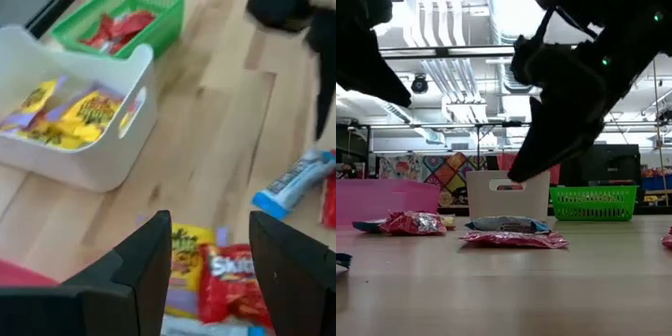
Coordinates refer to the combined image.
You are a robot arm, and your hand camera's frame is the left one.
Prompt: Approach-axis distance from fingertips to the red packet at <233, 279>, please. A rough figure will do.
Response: About 9 cm, forward only.

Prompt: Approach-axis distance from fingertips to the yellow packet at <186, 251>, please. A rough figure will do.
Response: About 11 cm, forward only.

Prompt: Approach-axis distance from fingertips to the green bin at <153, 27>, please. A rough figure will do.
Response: About 31 cm, forward only.

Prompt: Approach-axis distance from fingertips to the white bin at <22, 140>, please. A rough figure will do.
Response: About 14 cm, forward only.

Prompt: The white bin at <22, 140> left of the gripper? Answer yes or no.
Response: Yes

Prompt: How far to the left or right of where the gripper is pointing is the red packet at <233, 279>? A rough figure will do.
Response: Around 3 cm right.

